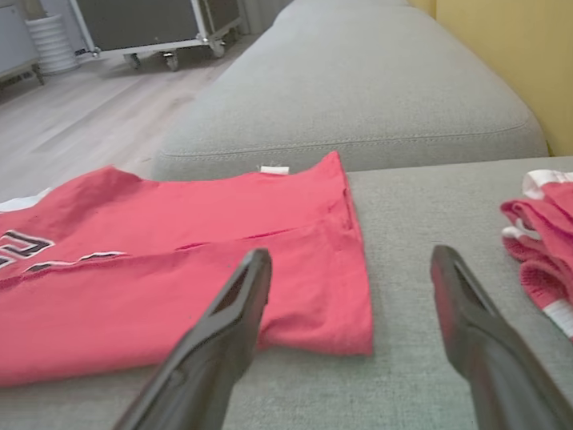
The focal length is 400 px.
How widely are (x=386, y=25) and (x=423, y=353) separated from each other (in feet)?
3.308

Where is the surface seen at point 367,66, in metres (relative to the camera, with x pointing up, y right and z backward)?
(0.248, 0.136, -0.654)

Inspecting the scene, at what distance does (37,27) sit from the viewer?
9.333ft

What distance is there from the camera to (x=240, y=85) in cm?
68.5

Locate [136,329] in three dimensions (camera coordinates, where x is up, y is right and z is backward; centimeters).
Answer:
(-5.6, -7.3, -20.3)

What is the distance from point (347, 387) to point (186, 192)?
0.246 meters

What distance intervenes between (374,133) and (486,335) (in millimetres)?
454

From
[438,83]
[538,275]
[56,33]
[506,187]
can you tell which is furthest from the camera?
[56,33]

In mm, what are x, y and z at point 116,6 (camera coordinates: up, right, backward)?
(1189, -957, -2416)

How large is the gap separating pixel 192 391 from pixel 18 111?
270.2 cm

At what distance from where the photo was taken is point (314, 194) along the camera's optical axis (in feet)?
1.024

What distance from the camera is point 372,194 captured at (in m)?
0.307

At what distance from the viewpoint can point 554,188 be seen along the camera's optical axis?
0.179 meters

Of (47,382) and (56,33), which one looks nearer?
(47,382)

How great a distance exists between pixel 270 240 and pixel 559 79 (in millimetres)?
482

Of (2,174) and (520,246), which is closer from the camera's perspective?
(520,246)

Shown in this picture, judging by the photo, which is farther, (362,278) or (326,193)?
(326,193)

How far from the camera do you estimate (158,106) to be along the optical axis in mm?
1979

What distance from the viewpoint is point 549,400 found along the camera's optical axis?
57mm

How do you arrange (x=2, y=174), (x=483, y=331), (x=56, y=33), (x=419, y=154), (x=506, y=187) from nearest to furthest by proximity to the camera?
(x=483, y=331) → (x=506, y=187) → (x=419, y=154) → (x=2, y=174) → (x=56, y=33)

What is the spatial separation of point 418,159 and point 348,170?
0.091 meters

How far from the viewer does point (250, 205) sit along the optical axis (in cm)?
31.7

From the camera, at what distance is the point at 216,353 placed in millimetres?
79
